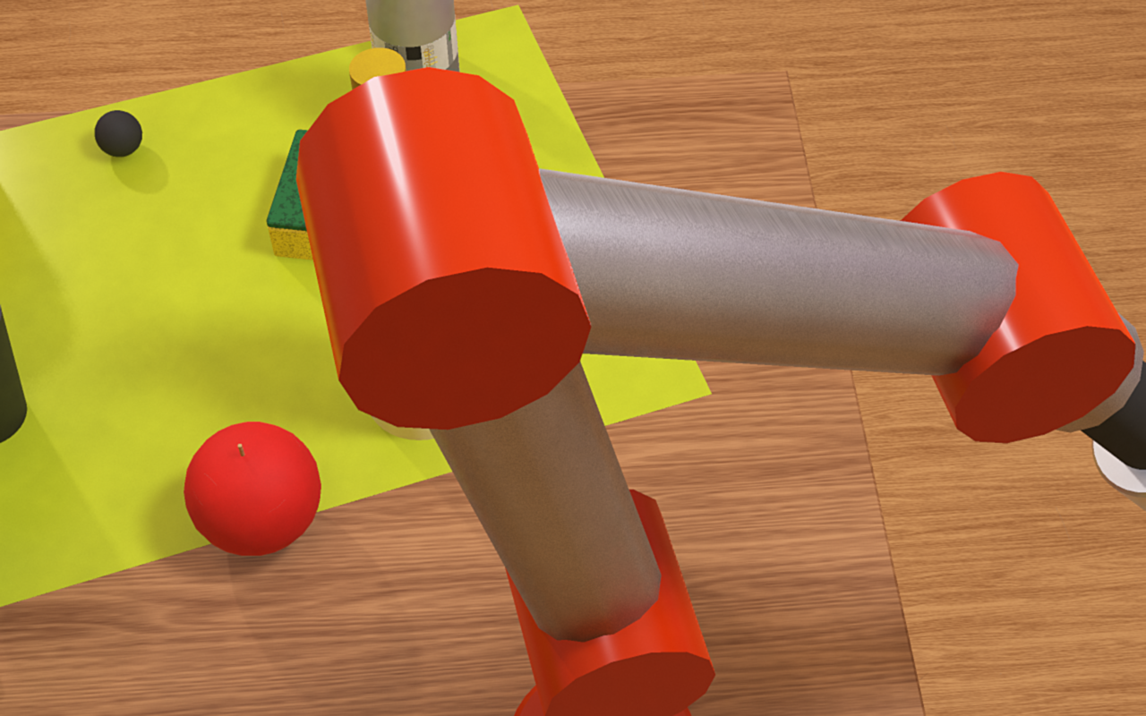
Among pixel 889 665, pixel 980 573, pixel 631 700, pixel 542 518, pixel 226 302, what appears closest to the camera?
pixel 542 518

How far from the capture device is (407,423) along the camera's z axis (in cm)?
55.7

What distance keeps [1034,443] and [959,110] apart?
2.019ft

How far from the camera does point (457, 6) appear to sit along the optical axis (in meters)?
2.690

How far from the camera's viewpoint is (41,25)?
2.669m

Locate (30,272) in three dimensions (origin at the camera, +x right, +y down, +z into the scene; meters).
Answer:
(-0.390, -0.061, 1.185)

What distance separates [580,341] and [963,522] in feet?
5.420

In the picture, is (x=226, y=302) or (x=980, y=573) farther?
(x=980, y=573)

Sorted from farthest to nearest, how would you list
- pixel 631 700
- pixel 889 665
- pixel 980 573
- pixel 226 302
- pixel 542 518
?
pixel 980 573 > pixel 226 302 > pixel 889 665 > pixel 631 700 > pixel 542 518

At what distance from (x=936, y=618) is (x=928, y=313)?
1.430m

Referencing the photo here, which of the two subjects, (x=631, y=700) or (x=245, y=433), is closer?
(x=631, y=700)

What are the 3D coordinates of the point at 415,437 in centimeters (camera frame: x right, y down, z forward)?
(-10.4, 5.3, 109.4)

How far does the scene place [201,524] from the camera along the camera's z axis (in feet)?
3.290

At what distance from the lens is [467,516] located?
1061 millimetres

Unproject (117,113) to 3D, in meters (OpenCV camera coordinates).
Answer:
(-0.340, -0.183, 1.231)

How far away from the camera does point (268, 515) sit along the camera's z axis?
0.993 metres

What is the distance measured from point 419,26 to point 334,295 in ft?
2.129

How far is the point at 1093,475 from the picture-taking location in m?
2.146

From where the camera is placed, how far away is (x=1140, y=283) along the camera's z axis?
2337mm

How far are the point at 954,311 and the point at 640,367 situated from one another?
1.536ft

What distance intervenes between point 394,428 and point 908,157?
5.137 feet

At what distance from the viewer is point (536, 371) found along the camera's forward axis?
0.552 m

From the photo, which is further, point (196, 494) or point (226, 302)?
point (226, 302)
